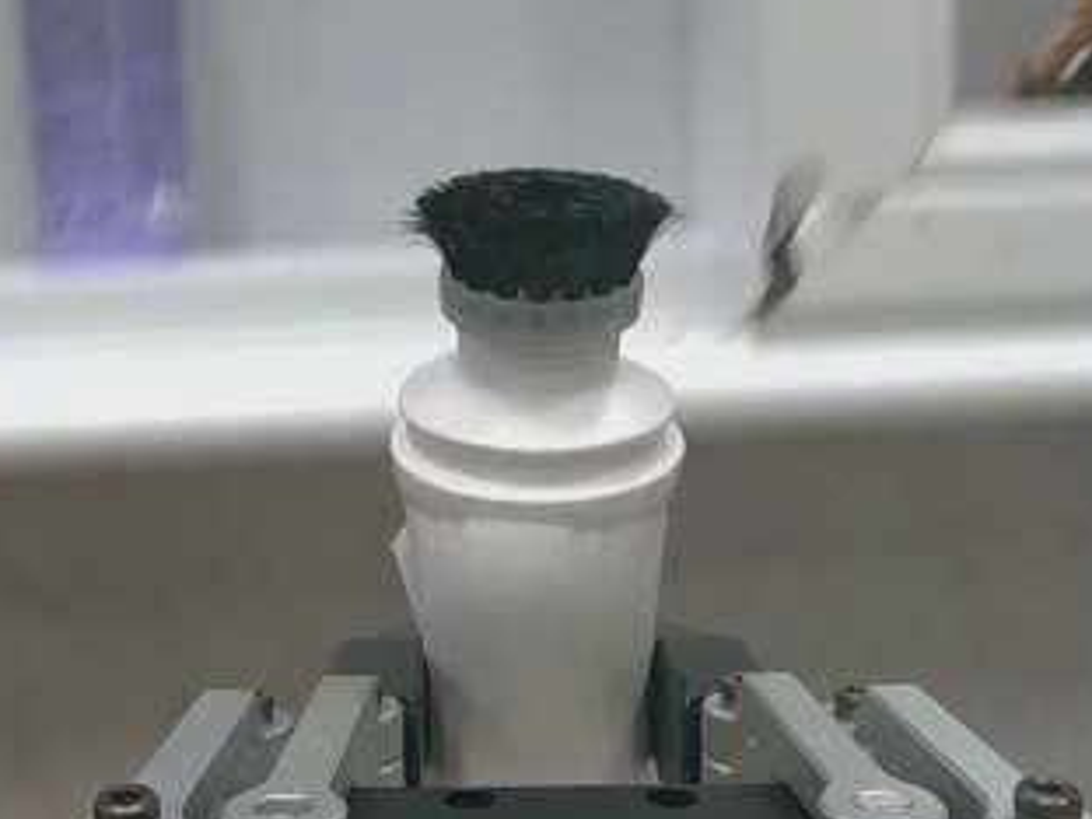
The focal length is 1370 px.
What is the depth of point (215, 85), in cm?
42.5
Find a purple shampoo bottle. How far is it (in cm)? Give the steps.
Location: (99, 15)
Edges: (27, 42), (177, 30)
Apparent size = √((177 − 27)² + (42 − 30)²) = 150 px
Actual size ≈ 4.1 cm
Depth = focal length × actual size / apparent size = 1370 × 4.1 / 150 = 37.4 cm
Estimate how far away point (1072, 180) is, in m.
0.343
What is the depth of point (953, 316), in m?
0.343
